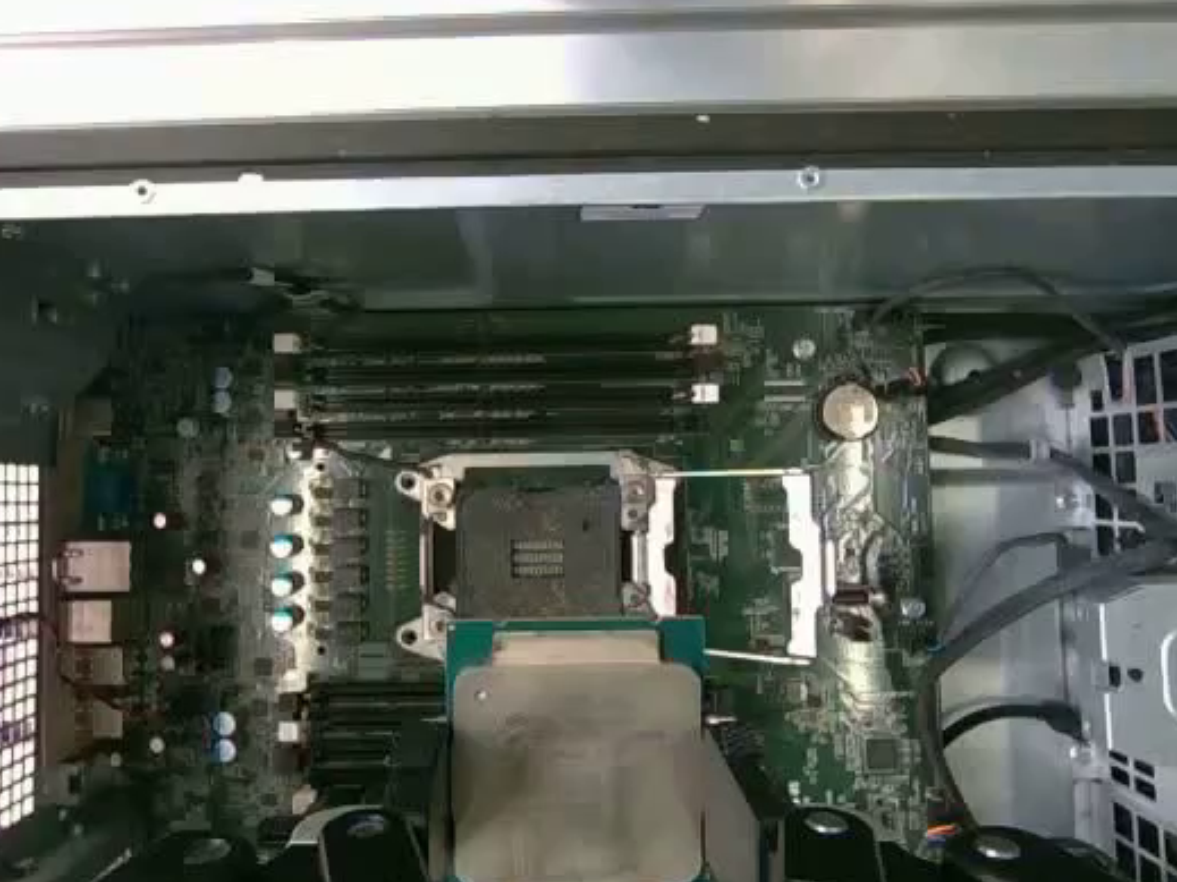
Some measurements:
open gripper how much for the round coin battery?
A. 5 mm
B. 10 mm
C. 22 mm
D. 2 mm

C. 22 mm

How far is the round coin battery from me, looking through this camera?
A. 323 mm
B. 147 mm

A. 323 mm

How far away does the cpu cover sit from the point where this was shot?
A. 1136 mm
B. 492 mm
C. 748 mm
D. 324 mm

D. 324 mm

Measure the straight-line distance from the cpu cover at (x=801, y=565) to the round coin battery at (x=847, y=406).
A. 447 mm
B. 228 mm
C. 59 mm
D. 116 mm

C. 59 mm

